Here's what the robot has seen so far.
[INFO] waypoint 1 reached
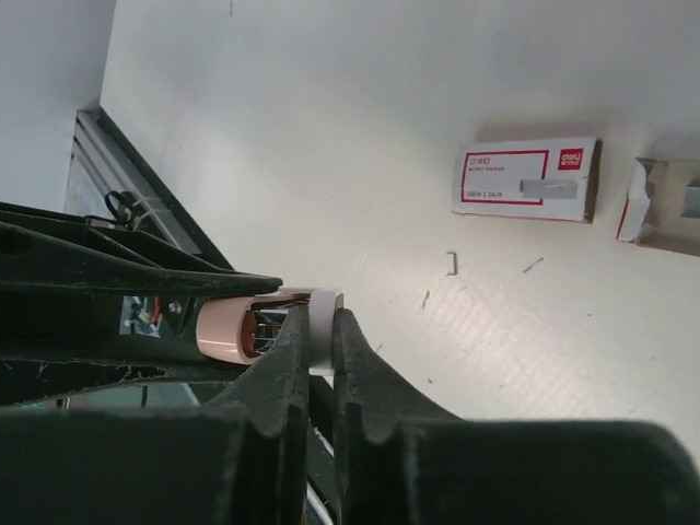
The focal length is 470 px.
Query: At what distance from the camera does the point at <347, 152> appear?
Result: 327 mm
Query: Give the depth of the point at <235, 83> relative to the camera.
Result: 409 mm
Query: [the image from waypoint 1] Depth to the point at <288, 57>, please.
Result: 360 mm
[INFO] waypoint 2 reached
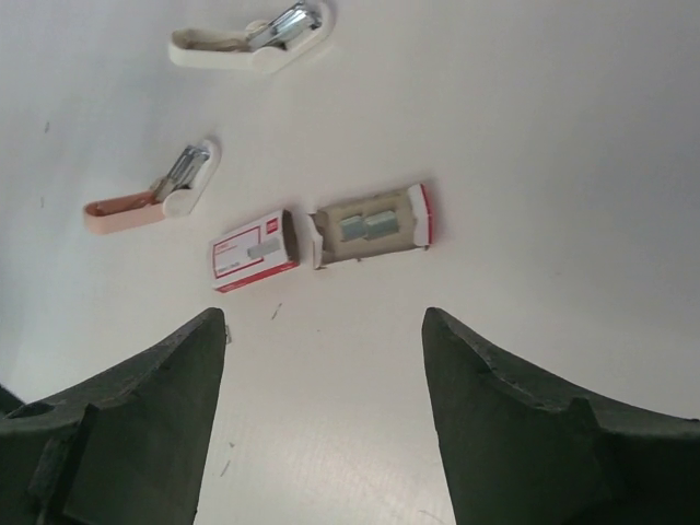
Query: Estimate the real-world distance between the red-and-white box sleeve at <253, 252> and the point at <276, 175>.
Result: 60 mm
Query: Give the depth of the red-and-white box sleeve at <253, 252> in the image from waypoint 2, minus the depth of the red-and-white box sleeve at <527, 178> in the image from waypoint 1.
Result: 82 mm
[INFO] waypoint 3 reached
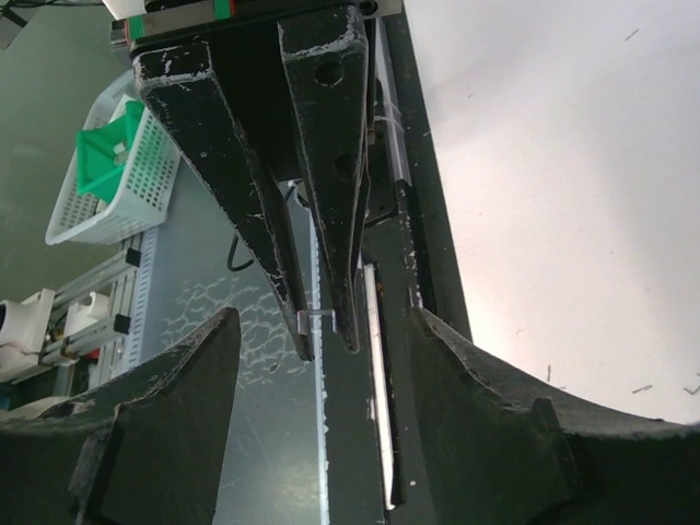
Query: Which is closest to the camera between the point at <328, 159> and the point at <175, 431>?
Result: The point at <175, 431>
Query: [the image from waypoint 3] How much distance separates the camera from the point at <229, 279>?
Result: 628 mm
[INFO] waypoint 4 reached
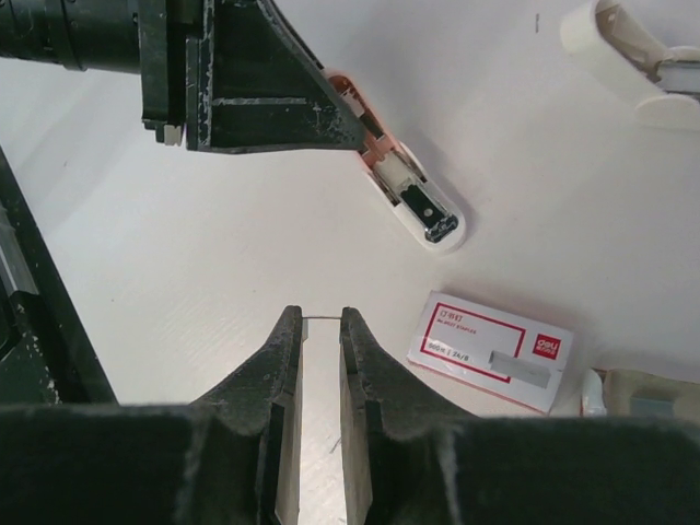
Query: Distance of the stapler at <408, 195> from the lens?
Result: 252 mm
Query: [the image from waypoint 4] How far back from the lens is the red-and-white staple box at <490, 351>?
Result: 218 mm
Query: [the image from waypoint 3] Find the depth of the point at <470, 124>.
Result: 493 mm
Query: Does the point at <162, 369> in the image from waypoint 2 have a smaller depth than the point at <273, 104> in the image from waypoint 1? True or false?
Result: True
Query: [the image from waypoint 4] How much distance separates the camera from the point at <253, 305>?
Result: 288 mm
